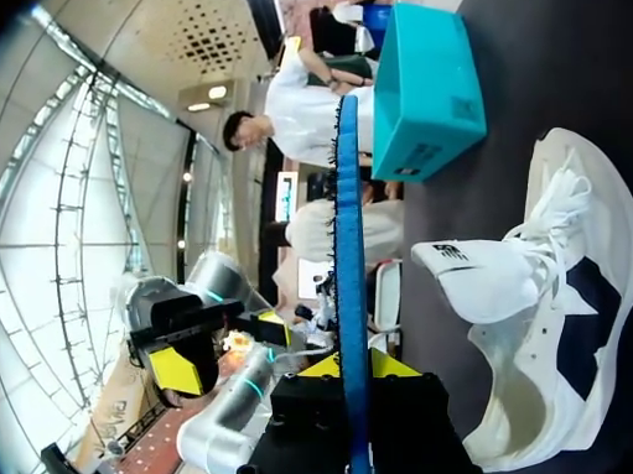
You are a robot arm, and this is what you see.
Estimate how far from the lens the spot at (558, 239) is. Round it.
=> The camera is separated from the spot at (558, 239) by 11 cm.
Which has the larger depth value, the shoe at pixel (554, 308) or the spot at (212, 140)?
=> Of the shoe at pixel (554, 308) and the spot at (212, 140), the one with the larger depth is the spot at (212, 140).
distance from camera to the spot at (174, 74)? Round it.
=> The range from the camera to the spot at (174, 74) is 484 cm.
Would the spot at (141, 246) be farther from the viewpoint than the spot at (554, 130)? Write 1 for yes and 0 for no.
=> 1
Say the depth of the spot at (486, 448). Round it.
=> From where the picture was taken, the spot at (486, 448) is about 12 cm away.
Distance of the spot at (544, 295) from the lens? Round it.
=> The spot at (544, 295) has a depth from the camera of 11 cm.
